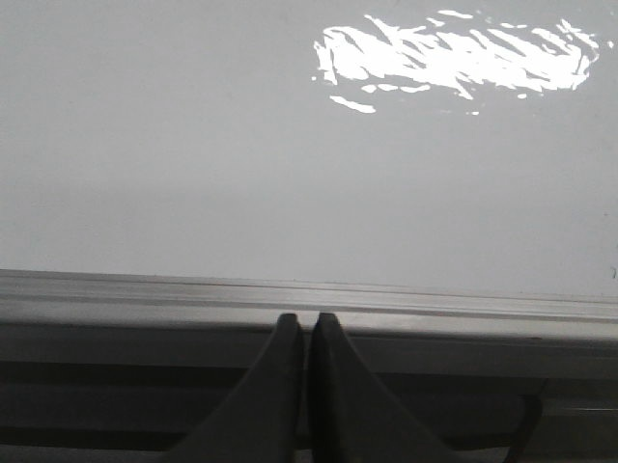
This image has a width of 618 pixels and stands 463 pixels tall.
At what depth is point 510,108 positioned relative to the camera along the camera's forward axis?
0.199m

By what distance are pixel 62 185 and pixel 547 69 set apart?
0.202 meters

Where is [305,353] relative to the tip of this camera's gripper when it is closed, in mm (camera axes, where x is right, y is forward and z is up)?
(0, -12, 2)

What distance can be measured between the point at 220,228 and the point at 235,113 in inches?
1.82

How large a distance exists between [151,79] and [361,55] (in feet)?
0.279

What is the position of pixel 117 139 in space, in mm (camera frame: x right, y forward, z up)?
(-74, 185, 28)

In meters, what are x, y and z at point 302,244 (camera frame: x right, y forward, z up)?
(-0.003, 0.185, -0.013)

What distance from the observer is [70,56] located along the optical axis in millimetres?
187

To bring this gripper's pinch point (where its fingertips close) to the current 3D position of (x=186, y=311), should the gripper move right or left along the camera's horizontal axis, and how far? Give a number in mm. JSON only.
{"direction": "left", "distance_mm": 42}

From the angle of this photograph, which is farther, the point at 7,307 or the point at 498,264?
the point at 498,264

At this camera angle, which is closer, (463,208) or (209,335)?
(209,335)

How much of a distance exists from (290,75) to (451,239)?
92mm

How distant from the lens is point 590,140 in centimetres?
20.0

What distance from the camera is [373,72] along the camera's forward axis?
197 mm

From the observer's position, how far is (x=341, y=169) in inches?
7.48

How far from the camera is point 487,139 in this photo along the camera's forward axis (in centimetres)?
19.7

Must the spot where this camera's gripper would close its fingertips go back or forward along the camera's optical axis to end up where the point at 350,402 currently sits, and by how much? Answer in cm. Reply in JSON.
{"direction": "back", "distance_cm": 4.1}

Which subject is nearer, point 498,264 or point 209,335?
point 209,335

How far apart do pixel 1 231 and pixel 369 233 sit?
0.139 metres

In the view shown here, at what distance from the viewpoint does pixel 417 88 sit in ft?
0.647

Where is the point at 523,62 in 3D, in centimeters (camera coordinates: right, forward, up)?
(9.0, 20.2, 6.3)

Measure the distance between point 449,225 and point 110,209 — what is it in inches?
5.20

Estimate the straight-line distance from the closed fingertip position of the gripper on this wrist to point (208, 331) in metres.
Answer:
0.059

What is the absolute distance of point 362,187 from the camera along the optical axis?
0.190 meters

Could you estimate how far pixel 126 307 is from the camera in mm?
165
